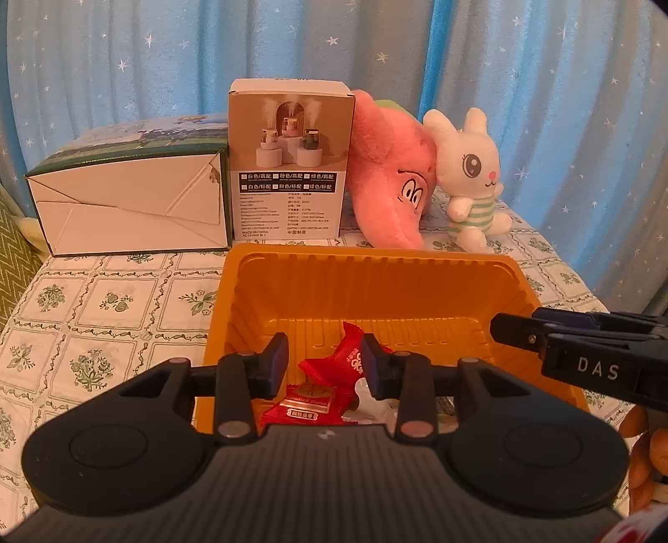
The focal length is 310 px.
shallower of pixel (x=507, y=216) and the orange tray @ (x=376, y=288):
The orange tray @ (x=376, y=288)
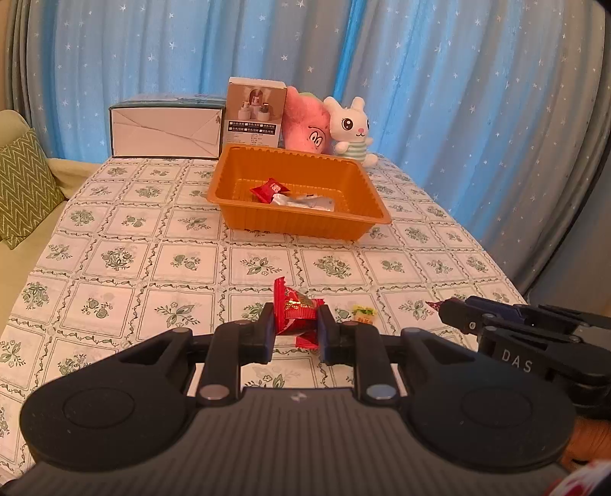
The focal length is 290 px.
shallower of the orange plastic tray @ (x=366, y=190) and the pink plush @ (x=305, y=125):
The orange plastic tray
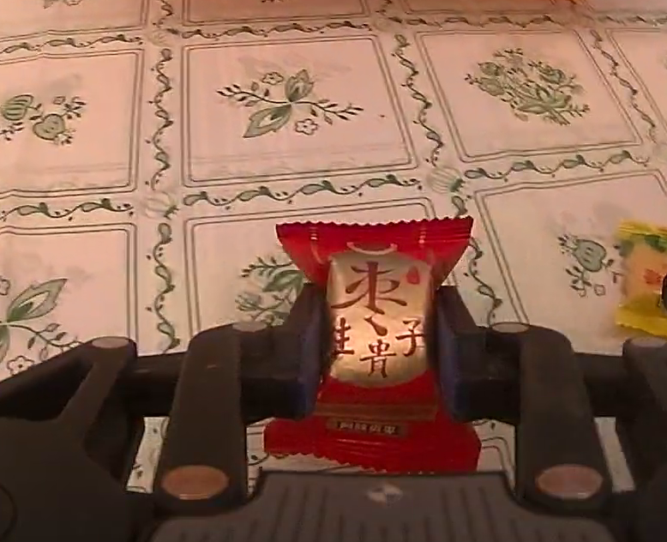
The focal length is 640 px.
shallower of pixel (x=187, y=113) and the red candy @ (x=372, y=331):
The red candy @ (x=372, y=331)
